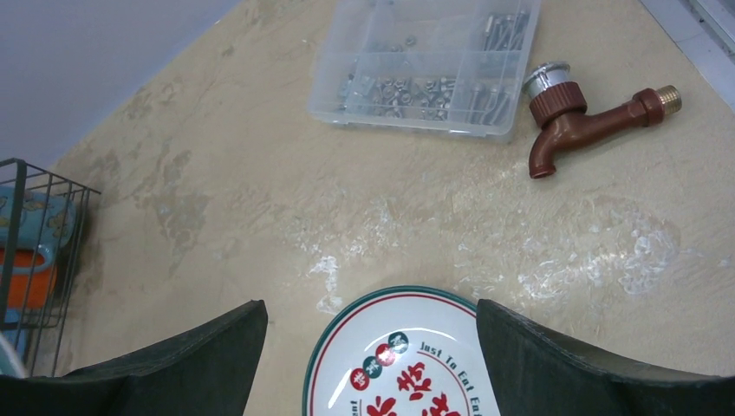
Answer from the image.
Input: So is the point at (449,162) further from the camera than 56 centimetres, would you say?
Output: Nope.
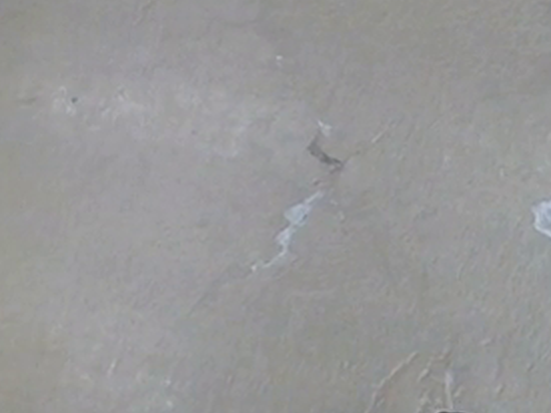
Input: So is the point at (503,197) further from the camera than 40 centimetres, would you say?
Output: Nope.
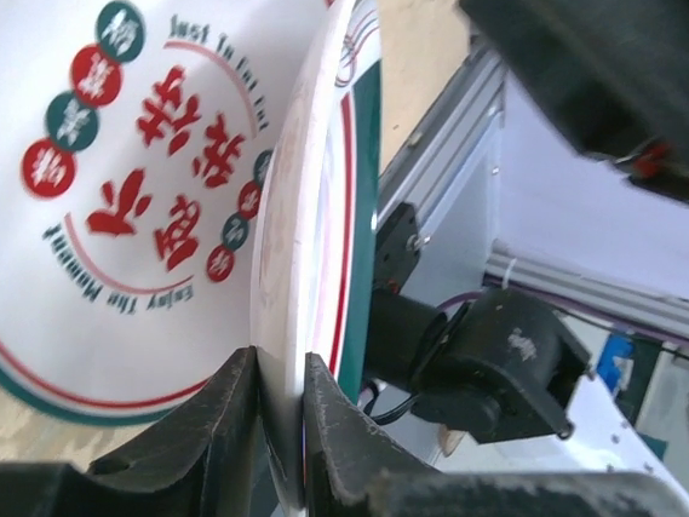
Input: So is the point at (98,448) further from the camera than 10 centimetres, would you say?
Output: Yep.
